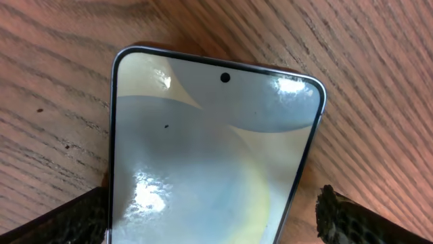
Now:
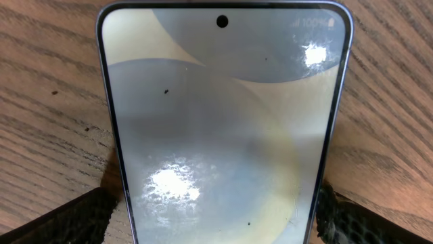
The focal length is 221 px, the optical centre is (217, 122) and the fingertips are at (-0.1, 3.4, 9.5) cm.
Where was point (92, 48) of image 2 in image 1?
[84, 75]
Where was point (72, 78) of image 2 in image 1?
[60, 99]
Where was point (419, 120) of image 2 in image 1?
[360, 164]
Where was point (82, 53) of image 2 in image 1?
[73, 78]
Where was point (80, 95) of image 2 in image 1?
[66, 115]
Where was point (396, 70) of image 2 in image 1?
[343, 123]
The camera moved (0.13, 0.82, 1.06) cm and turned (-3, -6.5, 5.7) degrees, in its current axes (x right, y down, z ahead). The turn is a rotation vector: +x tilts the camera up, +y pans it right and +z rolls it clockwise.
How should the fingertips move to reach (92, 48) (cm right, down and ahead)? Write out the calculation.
In image 1: (84, 75)
Lens distortion: small
Without the rotation = (84, 75) rotated by (3, 6.5, -5.7) degrees = (111, 78)
Parallax in y = 78 - 48 = 30 px
Pixels from centre = 78 - 122 = -44 px
Depth = (focal length · move down - pixels from centre · move ahead) / parallax = (221 · 0.82 - (-44) · 1.06) / 30 = (181.22 - (-46.64)) / 30 = 227.86 / 30 = 7.6 cm
Right of the camera = (x - centre x) · depth / focal length = (92 - 217) · 7.6 / 221 = -4.3 cm
Down from the camera = (y - centre y) · depth / focal length = (48 - 122) · 7.6 / 221 = -2.5 cm
Offset = (right, down, depth) - fingertips = (-4.3, -2.5, 7.6) - (-0.1, 3.4, 9.5) = (-4.2, -5.9, -1.9) cm
Between the fingers? no
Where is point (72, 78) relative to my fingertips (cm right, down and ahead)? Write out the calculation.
In image 1: (60, 99)
Lens distortion: small
Without the rotation = (60, 99) rotated by (3, 6.5, -5.7) degrees = (92, 103)
Parallax in y = 103 - 78 = 25 px
Pixels from centre = 103 - 122 = -19 px
Depth = (focal length · move down - pixels from centre · move ahead) / parallax = (221 · 0.82 - (-19) · 1.06) / 25 = (181.22 - (-20.14)) / 25 = 201.36 / 25 = 8.1 cm
Right of the camera = (x - centre x) · depth / focal length = (72 - 217) · 8.1 / 221 = -5.3 cm
Down from the camera = (y - centre y) · depth / focal length = (78 - 122) · 8.1 / 221 = -1.6 cm
Offset = (right, down, depth) - fingertips = (-5.3, -1.6, 8.1) - (-0.1, 3.4, 9.5) = (-5.2, -5.0, -1.4) cm
Between the fingers? no
